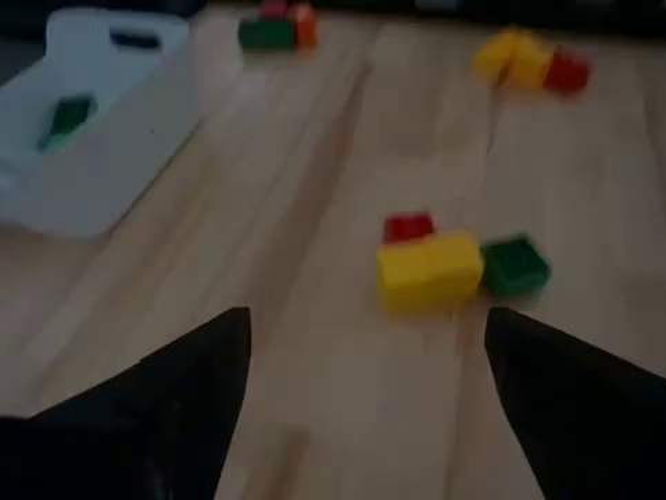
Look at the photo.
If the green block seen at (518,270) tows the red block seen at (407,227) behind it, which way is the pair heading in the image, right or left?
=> right
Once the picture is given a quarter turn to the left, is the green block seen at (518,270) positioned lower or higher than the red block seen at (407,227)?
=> higher
